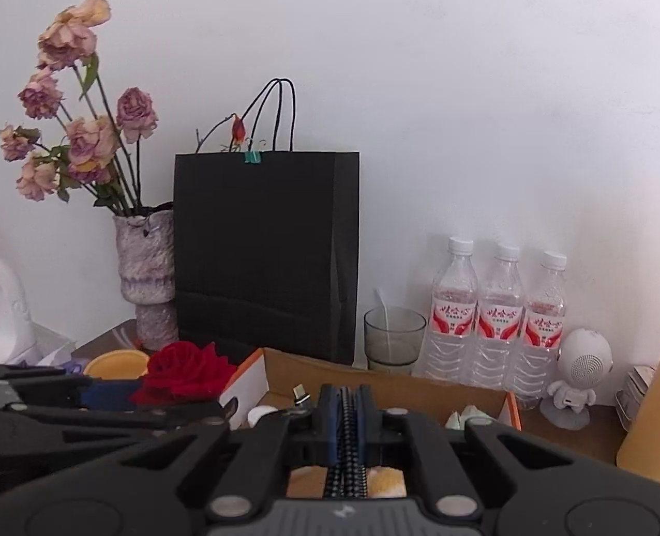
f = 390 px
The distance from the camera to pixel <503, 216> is 18.8in.
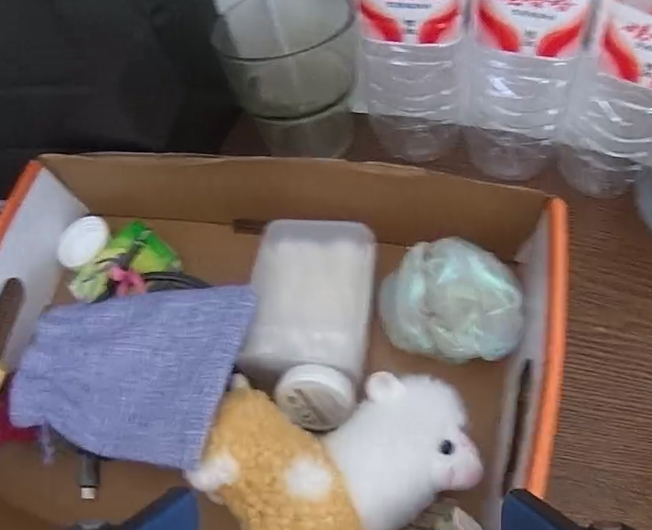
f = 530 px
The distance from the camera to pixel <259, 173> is 11.8in.
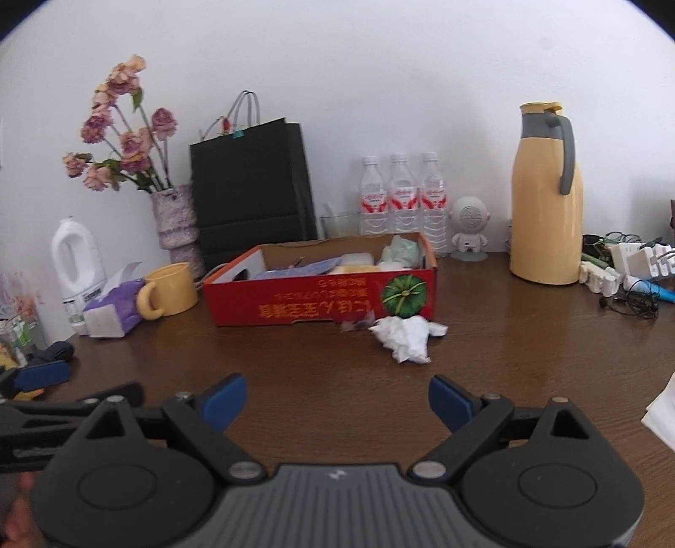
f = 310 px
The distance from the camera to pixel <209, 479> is 2.0in.
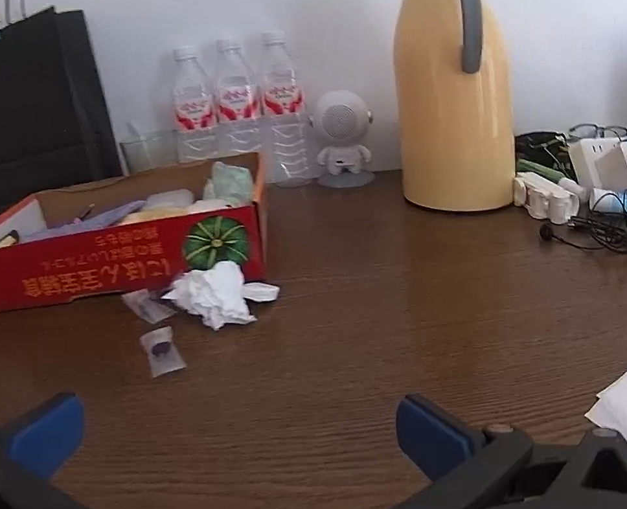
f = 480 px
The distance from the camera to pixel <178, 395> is 11.5in.
